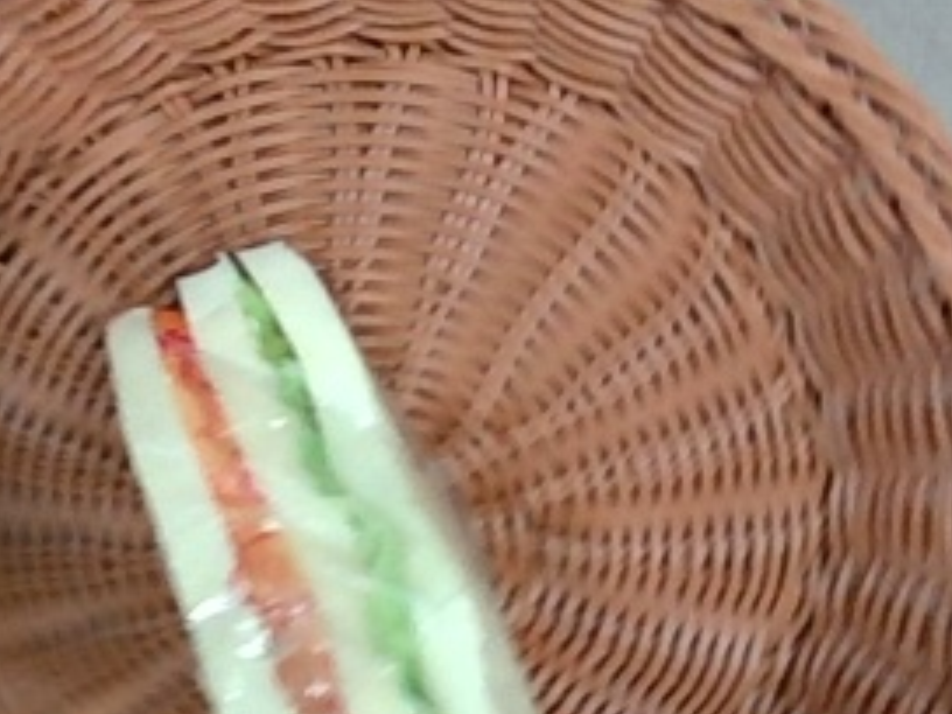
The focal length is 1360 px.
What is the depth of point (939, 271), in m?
0.263
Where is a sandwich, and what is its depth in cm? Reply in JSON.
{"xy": [337, 624], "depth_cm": 23.5}
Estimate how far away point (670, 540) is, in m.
0.316
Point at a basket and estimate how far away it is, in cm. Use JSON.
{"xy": [775, 222], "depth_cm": 29.5}
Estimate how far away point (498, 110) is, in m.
0.299
